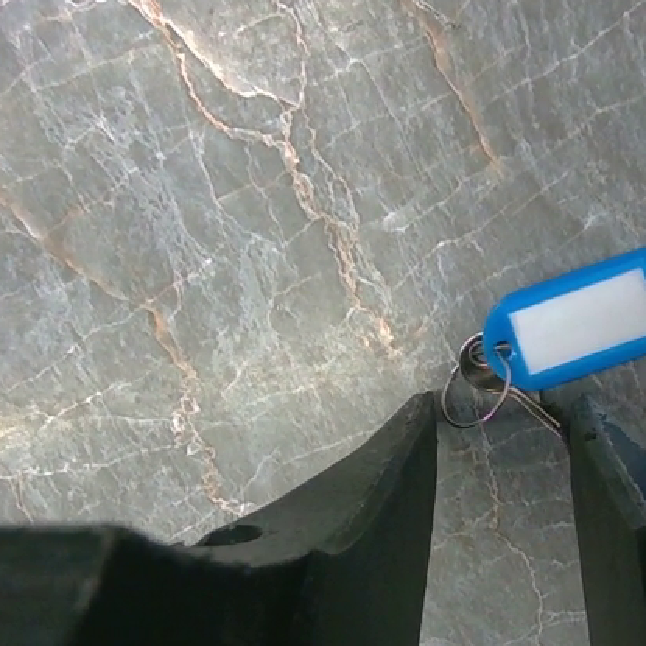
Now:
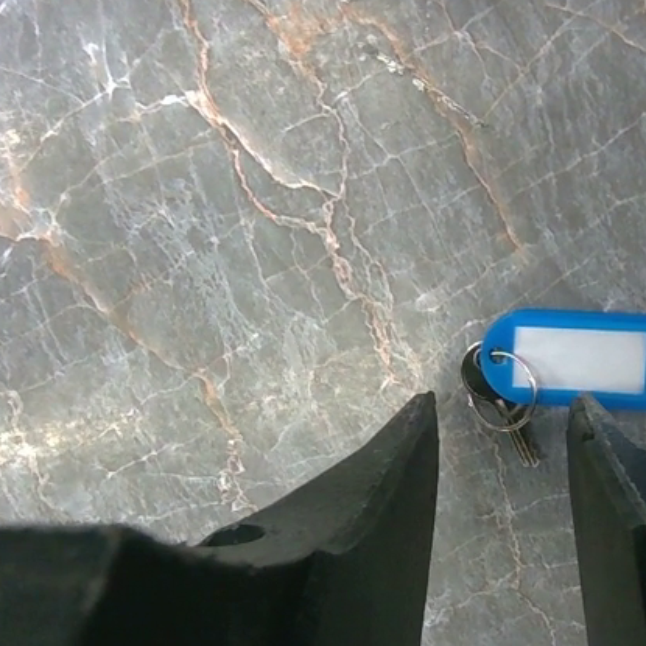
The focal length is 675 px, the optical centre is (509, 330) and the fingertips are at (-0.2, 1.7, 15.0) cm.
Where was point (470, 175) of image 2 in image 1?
[441, 81]
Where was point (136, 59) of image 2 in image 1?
out of view
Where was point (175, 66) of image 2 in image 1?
out of view
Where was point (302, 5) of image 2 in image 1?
out of view
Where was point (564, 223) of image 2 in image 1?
[541, 133]
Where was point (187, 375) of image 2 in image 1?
[133, 307]
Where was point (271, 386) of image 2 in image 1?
[227, 317]
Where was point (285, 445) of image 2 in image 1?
[244, 382]
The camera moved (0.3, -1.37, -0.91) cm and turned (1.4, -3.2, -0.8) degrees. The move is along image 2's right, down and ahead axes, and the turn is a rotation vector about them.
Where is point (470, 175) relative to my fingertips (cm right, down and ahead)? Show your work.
Match in image 1: (441, 81)
Lens distortion: small
With the camera's turn undone = (441, 81) rotated by (-1.4, 3.2, 0.8) degrees = (483, 100)
Parallax in y = 100 - 175 = -75 px
Pixels from centre = 100 - 330 = -230 px
Depth = (focal length · move down - pixels from centre · move ahead) / parallax = (675 · (-1.37) - (-230) · (-0.91)) / (-75) = (-924.75 - 209.3) / (-75) = -1134.05 / (-75) = 15.1 cm
Right of the camera = (x - centre x) · depth / focal length = (470 - 509) · 15.1 / 675 = -0.9 cm
Down from the camera = (y - centre y) · depth / focal length = (175 - 330) · 15.1 / 675 = -3.5 cm
From the fingertips = (right, down, depth) - fingertips = (-0.9, -3.5, 15.1) - (-0.2, 1.7, 15.0) = (-0.7, -5.2, 0.1) cm
Between the fingers? no
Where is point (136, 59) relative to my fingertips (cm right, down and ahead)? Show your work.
Match in image 1: out of view, so can't triangulate
Estimated depth ≈ 15.1 cm
Right of the camera = (x - centre x) · depth / focal length = (136 - 509) · 15.1 / 675 = -8.3 cm
Down from the camera = (y - centre y) · depth / focal length = (59 - 330) · 15.1 / 675 = -6.1 cm
From the fingertips = (right, down, depth) - fingertips = (-8.3, -6.1, 15.1) - (-0.2, 1.7, 15.0) = (-8.1, -7.8, 0.1) cm
Between the fingers? no
